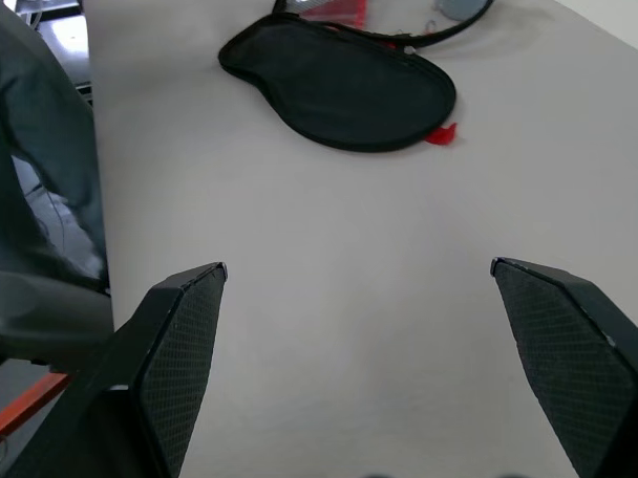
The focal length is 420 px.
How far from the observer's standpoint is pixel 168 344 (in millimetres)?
67

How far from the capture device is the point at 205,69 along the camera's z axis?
431 mm

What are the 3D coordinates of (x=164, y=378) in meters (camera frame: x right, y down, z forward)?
(-0.025, 0.022, 0.066)

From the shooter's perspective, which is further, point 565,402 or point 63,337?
point 63,337

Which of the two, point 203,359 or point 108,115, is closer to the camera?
point 203,359

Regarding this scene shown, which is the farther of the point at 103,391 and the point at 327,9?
the point at 327,9

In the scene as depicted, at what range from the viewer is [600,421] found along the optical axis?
6.6 centimetres

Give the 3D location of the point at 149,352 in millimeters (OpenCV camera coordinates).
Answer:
(-26, 17, 62)

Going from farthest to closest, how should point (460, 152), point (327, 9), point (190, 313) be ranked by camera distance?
1. point (327, 9)
2. point (460, 152)
3. point (190, 313)

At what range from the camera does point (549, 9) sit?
50.6 cm

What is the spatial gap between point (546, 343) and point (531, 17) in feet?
1.79

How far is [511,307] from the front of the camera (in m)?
0.10

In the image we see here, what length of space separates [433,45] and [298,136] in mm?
213

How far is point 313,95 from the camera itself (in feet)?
1.30

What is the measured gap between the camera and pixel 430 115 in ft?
1.22

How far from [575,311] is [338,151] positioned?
29.7 cm

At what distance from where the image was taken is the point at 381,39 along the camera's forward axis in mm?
445

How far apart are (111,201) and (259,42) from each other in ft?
0.83

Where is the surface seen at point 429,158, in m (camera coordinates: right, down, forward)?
(0.093, -0.067, 0.348)

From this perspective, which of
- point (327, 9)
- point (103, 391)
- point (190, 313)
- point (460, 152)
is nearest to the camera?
point (103, 391)

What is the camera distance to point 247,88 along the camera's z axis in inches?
16.11

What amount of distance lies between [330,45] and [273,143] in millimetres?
161

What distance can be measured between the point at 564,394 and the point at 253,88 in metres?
0.40
